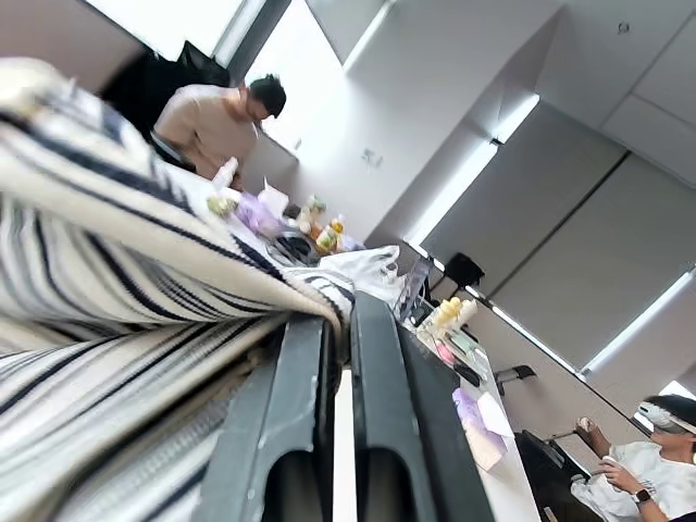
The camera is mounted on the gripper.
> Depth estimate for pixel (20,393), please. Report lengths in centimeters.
9.8 cm
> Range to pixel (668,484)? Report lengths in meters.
1.346 m
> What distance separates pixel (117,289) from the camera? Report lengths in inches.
3.8 in
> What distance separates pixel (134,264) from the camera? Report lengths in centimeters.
9.1 cm
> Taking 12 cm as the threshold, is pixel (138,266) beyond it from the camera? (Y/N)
N
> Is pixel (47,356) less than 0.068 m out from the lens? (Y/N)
N
